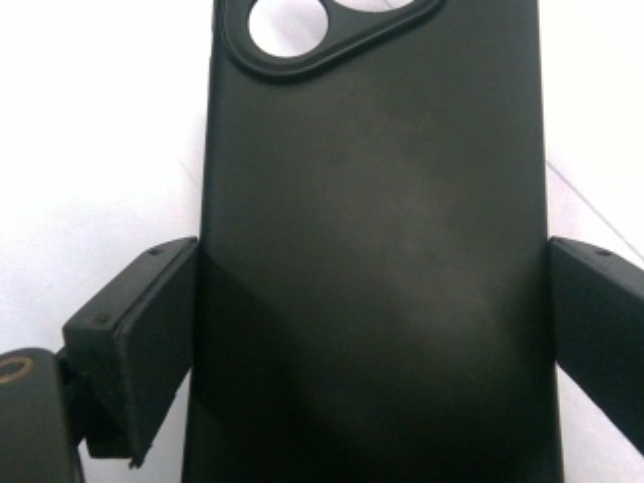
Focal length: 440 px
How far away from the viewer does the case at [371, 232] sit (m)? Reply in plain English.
Seen from the camera, the case at [371, 232] lies at a depth of 0.083 m.
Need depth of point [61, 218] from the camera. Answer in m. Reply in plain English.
Point [61, 218] is at a depth of 0.144 m.
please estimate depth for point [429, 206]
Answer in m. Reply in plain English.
In this image, the depth of point [429, 206] is roughly 0.084 m.
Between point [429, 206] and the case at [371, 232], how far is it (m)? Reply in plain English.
The distance of the case at [371, 232] from point [429, 206] is about 0.012 m.
